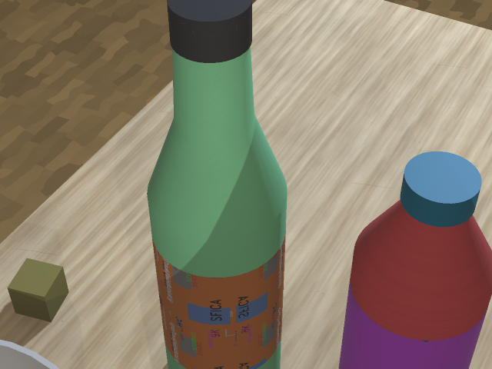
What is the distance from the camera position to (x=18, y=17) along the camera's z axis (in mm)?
2047

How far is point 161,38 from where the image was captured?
197.6 cm

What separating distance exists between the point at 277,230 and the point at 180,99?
0.075 meters

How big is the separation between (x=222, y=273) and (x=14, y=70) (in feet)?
5.410

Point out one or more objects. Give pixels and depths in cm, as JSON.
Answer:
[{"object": "cube", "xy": [38, 290], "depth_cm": 46.4}]

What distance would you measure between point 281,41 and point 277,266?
0.347 meters

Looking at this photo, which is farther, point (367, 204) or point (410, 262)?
point (367, 204)

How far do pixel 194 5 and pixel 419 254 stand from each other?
133 mm

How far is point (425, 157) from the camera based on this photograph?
1.096ft

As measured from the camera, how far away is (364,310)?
359 mm

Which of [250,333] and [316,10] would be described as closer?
[250,333]

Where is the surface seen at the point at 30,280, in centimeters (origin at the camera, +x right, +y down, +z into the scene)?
(-12.2, 5.4, 46.9)

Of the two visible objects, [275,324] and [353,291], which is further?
[275,324]

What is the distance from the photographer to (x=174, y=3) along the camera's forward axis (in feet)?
0.950

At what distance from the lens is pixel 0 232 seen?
59.93 inches

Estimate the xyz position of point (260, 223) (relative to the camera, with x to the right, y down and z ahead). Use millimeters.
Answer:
(6, 16, 338)

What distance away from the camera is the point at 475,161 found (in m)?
0.574

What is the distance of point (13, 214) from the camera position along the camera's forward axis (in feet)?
5.106
